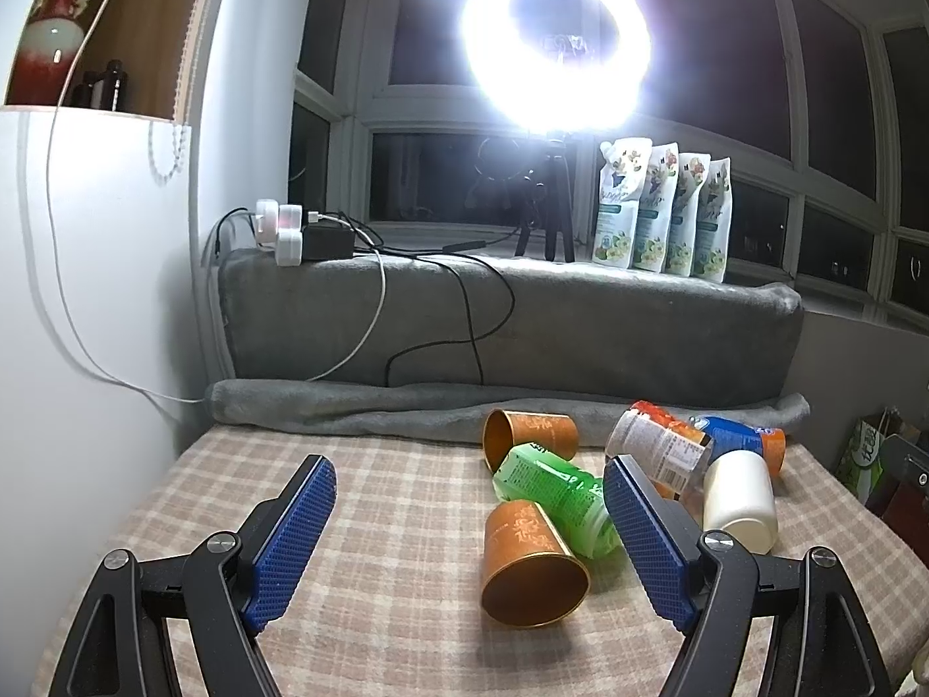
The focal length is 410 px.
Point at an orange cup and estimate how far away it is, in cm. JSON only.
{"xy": [541, 429], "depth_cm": 40.0}
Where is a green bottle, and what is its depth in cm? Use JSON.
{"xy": [537, 476], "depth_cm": 33.1}
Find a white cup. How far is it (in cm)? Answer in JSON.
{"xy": [739, 494], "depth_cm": 27.6}
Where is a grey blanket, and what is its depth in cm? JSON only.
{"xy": [420, 411], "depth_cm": 46.6}
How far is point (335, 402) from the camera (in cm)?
45.6
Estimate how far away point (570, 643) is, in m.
0.22
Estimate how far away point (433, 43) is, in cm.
98.4
